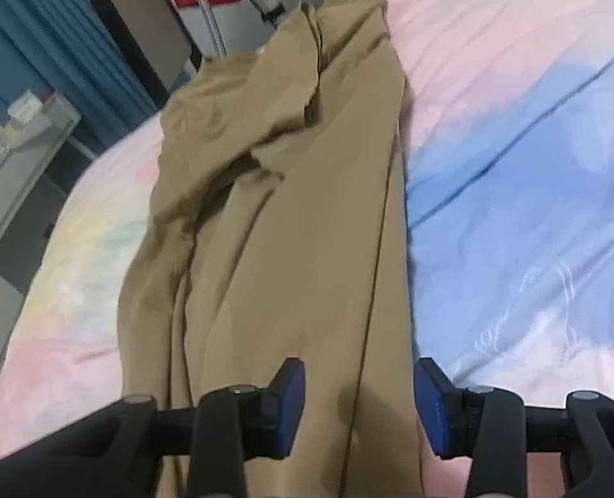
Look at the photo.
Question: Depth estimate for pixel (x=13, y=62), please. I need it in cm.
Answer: Around 179.4 cm.

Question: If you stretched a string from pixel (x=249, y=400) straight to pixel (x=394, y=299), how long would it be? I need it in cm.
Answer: They're about 13.2 cm apart.

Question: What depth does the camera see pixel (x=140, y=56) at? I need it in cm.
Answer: That's 107.0 cm.

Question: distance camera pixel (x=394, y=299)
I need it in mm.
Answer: Depth: 218 mm.

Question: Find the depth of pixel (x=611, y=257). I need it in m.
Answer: The camera is 0.176 m from pixel (x=611, y=257).

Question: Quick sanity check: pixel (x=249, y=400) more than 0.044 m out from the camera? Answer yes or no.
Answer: Yes

